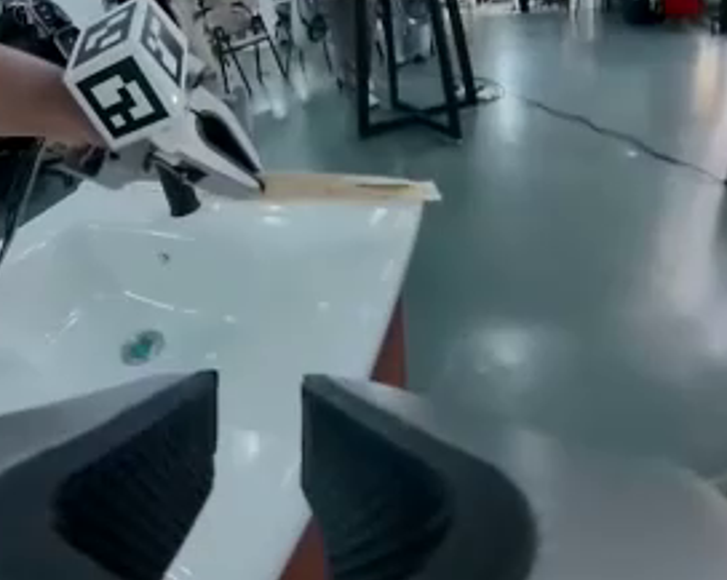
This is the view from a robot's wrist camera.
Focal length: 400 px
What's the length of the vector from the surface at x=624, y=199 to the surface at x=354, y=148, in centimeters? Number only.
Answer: 111.7
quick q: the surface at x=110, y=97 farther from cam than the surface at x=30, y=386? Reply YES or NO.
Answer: NO
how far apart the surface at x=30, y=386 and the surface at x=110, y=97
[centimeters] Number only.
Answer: 27.5
